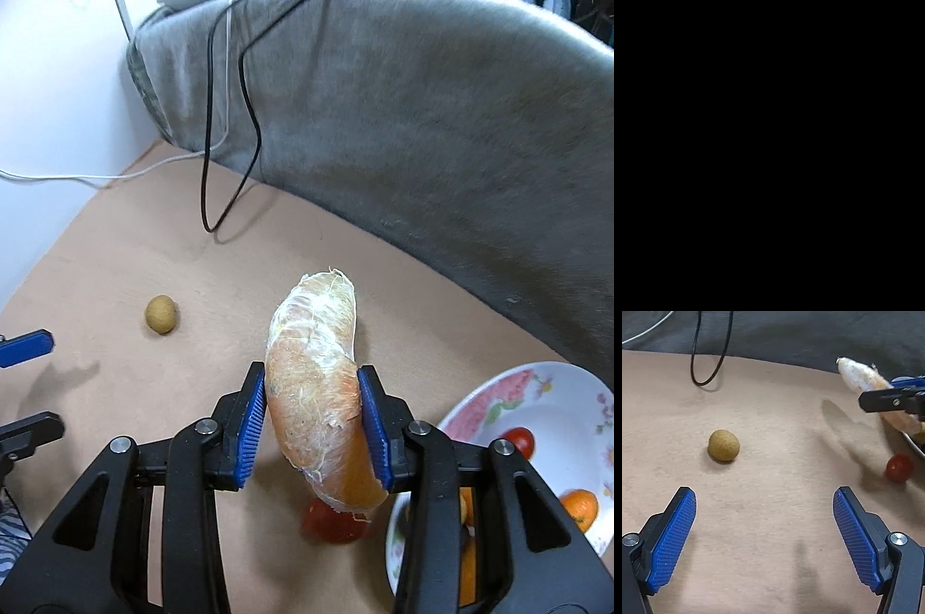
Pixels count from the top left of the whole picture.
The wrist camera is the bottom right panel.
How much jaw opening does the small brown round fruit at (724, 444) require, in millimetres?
27

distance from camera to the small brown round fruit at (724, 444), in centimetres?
19.5

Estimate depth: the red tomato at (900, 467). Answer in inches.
8.5

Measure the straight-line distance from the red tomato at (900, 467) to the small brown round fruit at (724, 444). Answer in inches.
6.7

